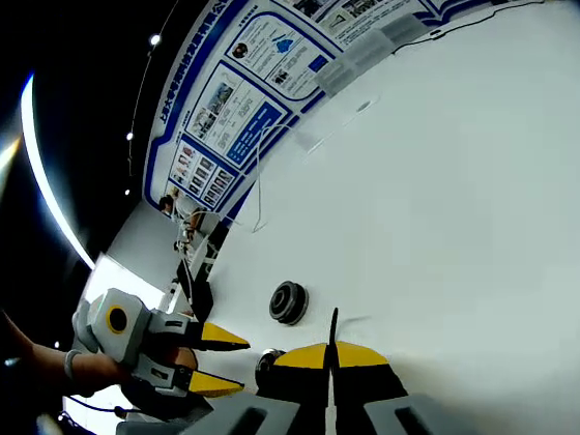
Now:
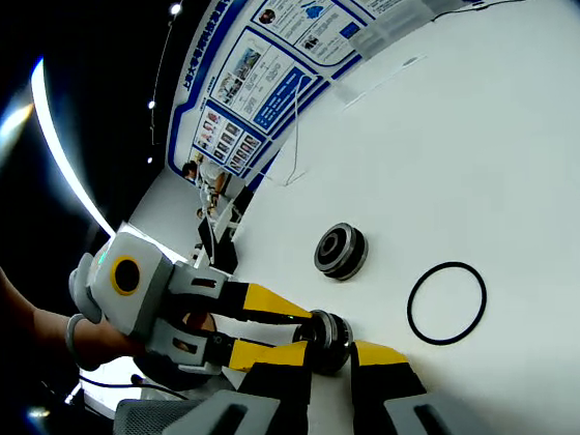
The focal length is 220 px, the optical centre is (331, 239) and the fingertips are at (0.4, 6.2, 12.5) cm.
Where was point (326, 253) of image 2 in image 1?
[276, 305]
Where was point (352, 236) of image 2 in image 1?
[294, 292]
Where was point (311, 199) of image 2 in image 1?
[272, 250]
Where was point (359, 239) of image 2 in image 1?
[300, 294]
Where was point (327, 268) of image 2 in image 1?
[278, 317]
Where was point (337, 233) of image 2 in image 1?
[283, 290]
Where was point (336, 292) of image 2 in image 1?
[287, 333]
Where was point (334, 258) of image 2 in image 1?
[282, 309]
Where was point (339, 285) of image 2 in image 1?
[288, 328]
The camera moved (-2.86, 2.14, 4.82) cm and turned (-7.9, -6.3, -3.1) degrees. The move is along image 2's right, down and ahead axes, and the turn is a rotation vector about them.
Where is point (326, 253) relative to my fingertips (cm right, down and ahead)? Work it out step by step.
In image 1: (276, 305)
Lens distortion: too large to triangulate
Estimated depth ≈ 16.1 cm
Right of the camera = (x - centre x) * depth / focal length = (326 - 331) * 16.1 / 220 = -0.4 cm
Down from the camera = (y - centre y) * depth / focal length = (253 - 239) * 16.1 / 220 = 1.0 cm
Offset = (right, down, depth) - fingertips = (-0.4, 1.0, 16.1) - (0.4, 6.2, 12.5) = (-0.8, -5.2, 3.6) cm
Would the fingertips close on that exact spot? no
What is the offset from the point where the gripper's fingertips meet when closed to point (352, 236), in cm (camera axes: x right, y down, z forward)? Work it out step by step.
In image 1: (294, 292)
Lens distortion: small
Corrected for the turn = (294, 292) rotated by (7.9, 6.3, 3.1) degrees = (317, 259)
Parallax in x = 317 - 352 = -35 px
Pixels from centre = 317 - 331 = -14 px
Depth = (focal length * move right - pixels from centre * move ahead) / parallax = (220 * (-2.86) - (-14) * 4.82) / (-35) = (-629.2 - (-67.48)) / (-35) = -561.72 / (-35) = 16.0 cm
Right of the camera = (x - centre x) * depth / focal length = (352 - 331) * 16.0 / 220 = 1.5 cm
Down from the camera = (y - centre y) * depth / focal length = (236 - 239) * 16.0 / 220 = -0.2 cm
Offset = (right, down, depth) - fingertips = (1.5, -0.2, 16.0) - (0.4, 6.2, 12.5) = (1.1, -6.4, 3.5) cm
Would the fingertips close on that exact spot? no
